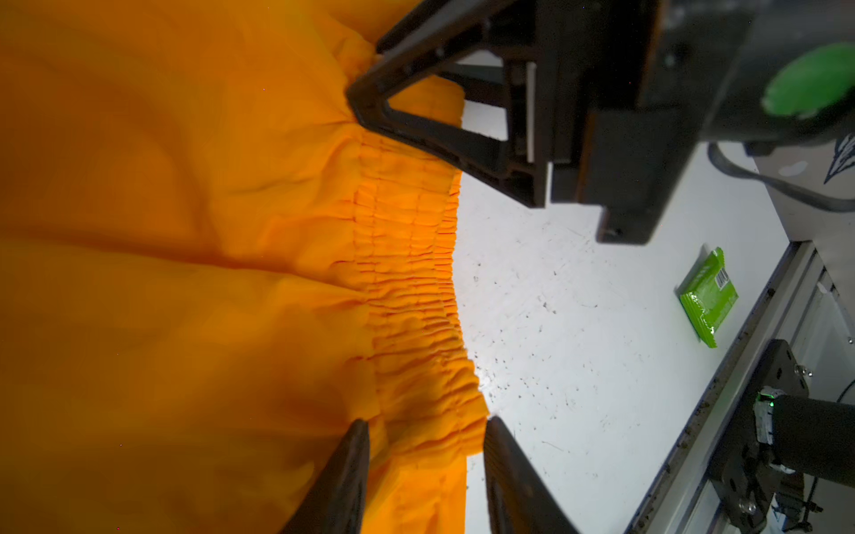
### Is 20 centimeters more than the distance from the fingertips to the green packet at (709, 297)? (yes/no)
No.

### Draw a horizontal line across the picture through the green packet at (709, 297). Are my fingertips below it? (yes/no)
Yes.

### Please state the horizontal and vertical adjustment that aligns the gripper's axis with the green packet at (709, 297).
Right: 27.1 centimeters, then down: 6.9 centimeters.

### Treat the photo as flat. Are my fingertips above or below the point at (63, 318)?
Below.

